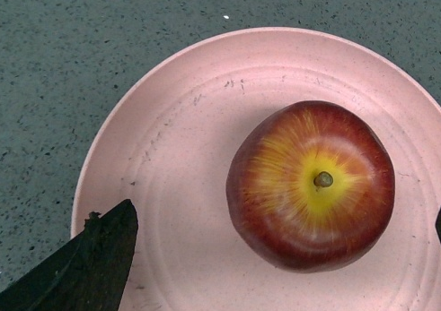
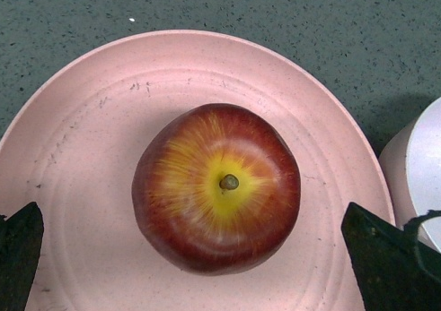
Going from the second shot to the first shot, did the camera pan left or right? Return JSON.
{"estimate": "left"}
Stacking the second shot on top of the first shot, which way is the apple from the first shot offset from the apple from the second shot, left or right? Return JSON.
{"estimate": "right"}
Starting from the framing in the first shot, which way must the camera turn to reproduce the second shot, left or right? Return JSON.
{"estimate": "right"}
